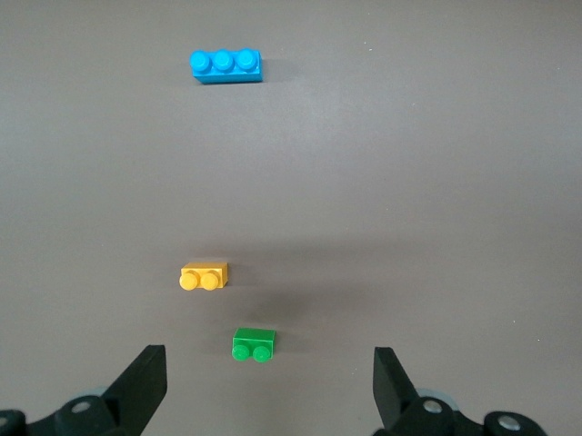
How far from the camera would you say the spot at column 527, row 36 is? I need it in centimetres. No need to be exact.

51

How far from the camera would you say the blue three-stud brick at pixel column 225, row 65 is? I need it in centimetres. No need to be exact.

47

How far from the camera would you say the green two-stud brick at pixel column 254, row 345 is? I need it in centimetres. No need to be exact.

54

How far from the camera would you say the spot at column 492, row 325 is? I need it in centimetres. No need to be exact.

57

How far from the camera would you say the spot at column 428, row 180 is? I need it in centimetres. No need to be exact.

54

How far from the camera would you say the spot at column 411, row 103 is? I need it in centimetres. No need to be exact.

52

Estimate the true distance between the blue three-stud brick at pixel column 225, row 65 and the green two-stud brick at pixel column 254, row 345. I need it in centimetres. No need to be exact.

41

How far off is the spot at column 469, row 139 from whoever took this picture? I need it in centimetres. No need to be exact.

53

